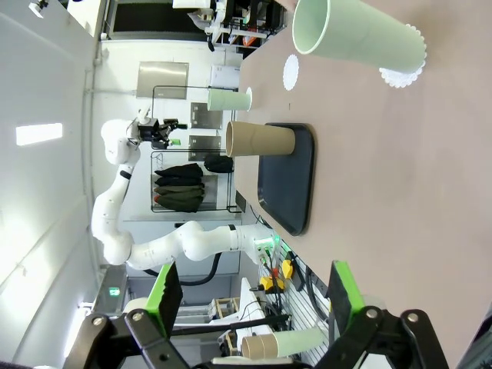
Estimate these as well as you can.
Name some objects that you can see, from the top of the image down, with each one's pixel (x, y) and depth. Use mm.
light green cup: [352, 30]; 233 mm
white paper doily: [291, 65]; 669 mm
white paper doily: [393, 78]; 336 mm
light green cup: [218, 99]; 992 mm
brown cup: [242, 138]; 616 mm
metal clothes rack: [157, 157]; 4375 mm
dark jacket: [213, 163]; 4285 mm
dark jacket: [191, 171]; 4366 mm
dark jacket: [162, 181]; 4313 mm
black tray: [284, 183]; 724 mm
dark jacket: [161, 190]; 4292 mm
dark jacket: [191, 204]; 4377 mm
yellow plastic object: [287, 268]; 981 mm
yellow plastic object: [267, 282]; 1091 mm
light green cup: [290, 342]; 746 mm

